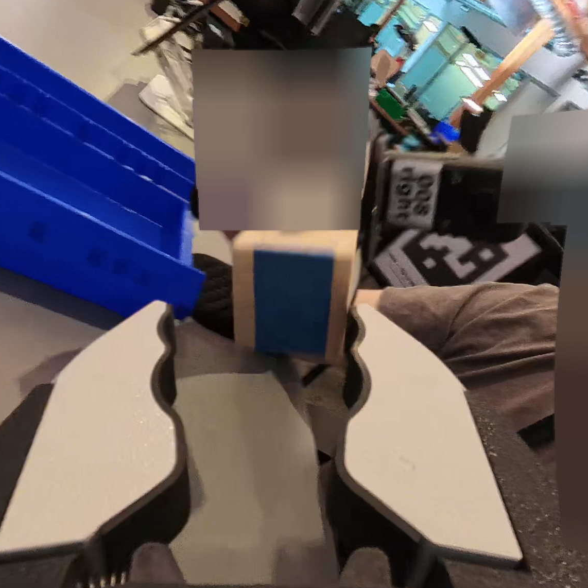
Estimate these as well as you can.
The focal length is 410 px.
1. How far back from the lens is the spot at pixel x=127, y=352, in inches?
about 3.8in
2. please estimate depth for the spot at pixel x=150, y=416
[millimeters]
about 79mm
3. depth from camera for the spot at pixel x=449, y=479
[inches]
about 2.8in
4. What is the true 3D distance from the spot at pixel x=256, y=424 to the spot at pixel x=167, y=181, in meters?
about 0.321m
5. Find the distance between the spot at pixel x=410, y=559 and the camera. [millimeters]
about 62mm
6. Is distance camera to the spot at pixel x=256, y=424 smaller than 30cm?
no
